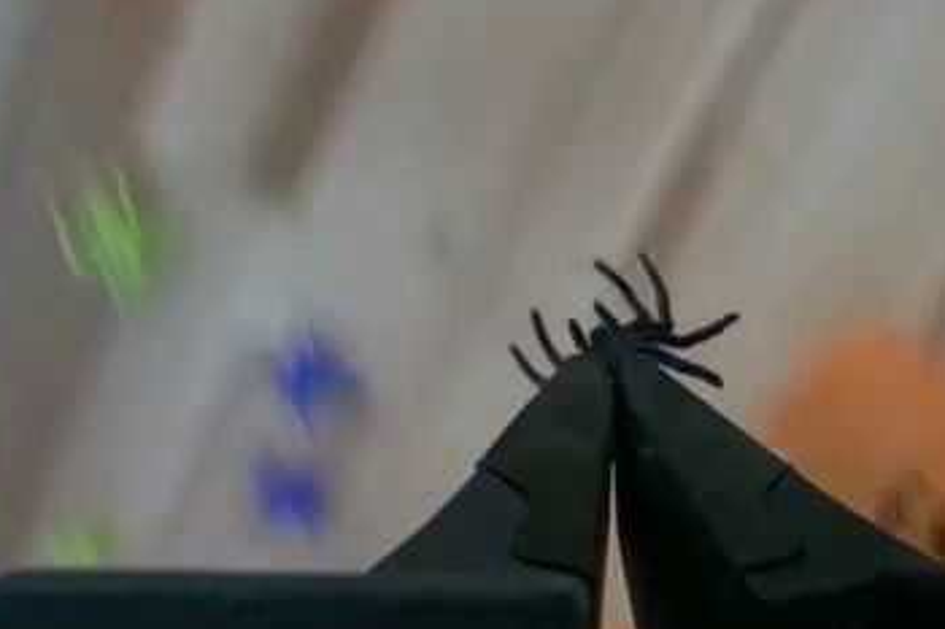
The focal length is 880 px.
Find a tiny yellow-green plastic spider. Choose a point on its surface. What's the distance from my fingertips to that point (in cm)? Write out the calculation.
Where the fingertips would meet: at (615, 403), depth ≈ 11.0 cm
Tiny yellow-green plastic spider: at (112, 241), depth ≈ 23.3 cm
Forward = object depth - fingertip depth = 23.3 - 11.0 = 12.3 cm
Right of the fingertips ≈ -12.3 cm
Down from the fingertips ≈ -2.2 cm
Straight-line distance = √(forward² + right² + down²) = √(12.3² + (-12.3)² + (-2.2)²) = 17.5 cm
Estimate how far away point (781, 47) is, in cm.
24.2
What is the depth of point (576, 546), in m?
0.062
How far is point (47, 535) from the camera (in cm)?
25.6
